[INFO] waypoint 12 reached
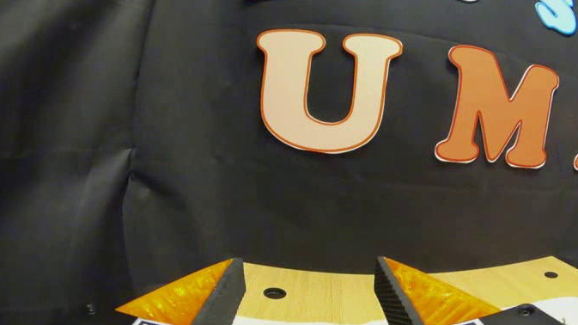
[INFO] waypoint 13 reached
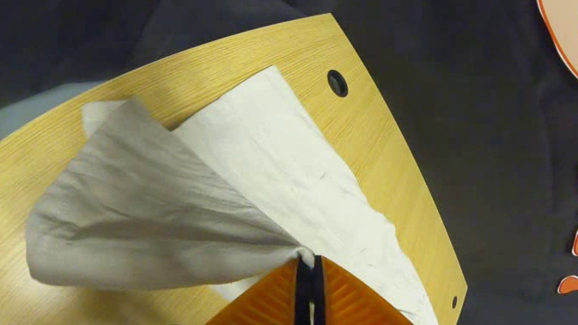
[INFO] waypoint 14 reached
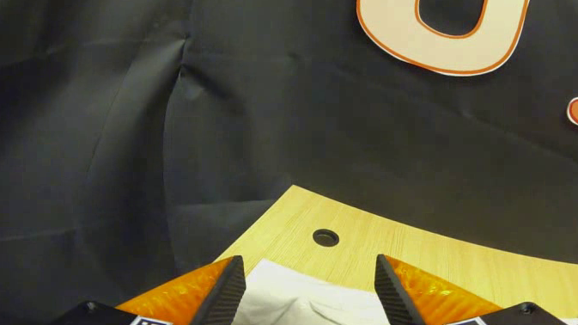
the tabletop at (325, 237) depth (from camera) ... 55 cm
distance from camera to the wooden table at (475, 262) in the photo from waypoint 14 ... 50 cm
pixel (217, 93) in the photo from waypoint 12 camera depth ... 63 cm
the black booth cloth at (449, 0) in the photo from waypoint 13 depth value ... 34 cm
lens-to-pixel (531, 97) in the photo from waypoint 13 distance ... 35 cm
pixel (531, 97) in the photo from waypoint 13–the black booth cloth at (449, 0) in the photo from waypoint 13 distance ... 26 cm
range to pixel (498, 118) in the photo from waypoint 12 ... 53 cm
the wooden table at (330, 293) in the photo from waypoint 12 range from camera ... 59 cm
